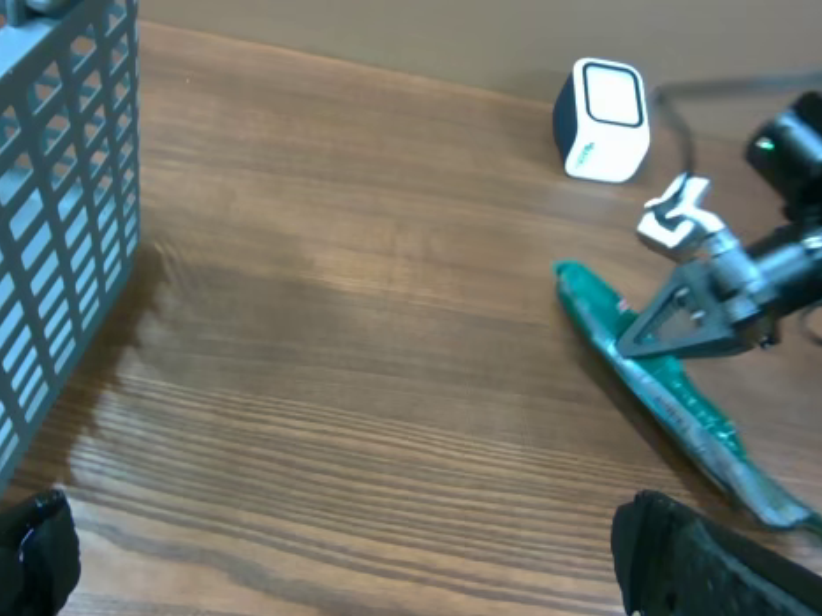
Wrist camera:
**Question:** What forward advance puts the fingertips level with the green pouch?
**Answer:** About 0.283 meters

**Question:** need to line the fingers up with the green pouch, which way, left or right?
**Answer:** Right

